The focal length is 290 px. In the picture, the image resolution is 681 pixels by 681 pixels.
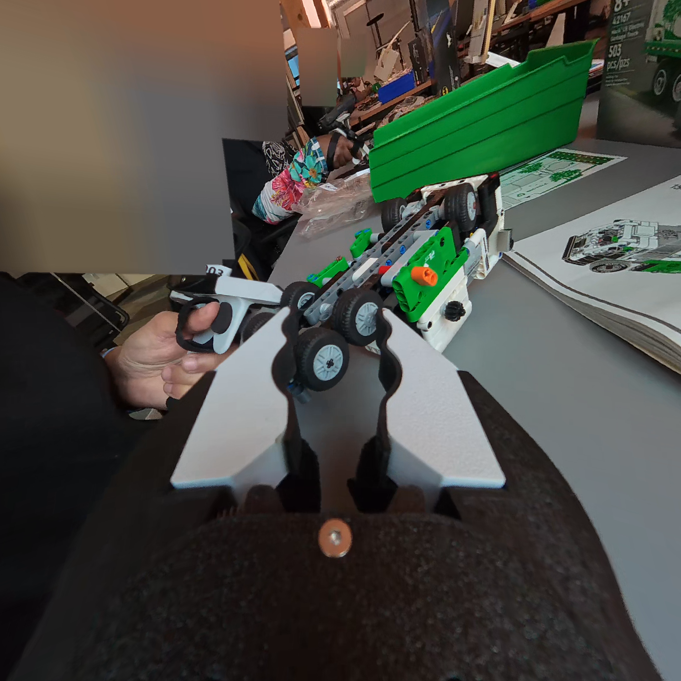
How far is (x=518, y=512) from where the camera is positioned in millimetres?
57

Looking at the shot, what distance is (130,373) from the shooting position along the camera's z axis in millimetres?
266

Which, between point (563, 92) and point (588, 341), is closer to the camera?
point (588, 341)

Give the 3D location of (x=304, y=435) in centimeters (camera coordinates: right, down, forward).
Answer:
(-2.8, 7.3, 22.0)

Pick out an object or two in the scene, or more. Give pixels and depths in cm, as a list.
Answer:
- long green plastic bin [479, 120]: 38.8 cm
- thick open instruction booklet [608, 279]: 20.0 cm

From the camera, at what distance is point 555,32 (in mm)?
3332

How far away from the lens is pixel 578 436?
14.6cm

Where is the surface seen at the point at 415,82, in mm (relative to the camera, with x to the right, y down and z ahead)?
(590, -2029, 2257)

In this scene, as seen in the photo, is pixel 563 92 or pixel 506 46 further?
pixel 506 46

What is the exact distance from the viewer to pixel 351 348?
273 millimetres

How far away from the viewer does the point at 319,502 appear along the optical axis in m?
0.176

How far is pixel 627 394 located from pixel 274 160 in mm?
1174

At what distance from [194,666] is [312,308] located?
0.486 feet

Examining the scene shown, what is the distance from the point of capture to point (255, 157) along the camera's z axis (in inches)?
38.67

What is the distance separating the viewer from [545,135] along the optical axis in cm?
39.6

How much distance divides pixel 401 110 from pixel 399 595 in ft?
5.613

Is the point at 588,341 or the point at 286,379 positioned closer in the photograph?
the point at 286,379

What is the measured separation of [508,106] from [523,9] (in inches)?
194.57
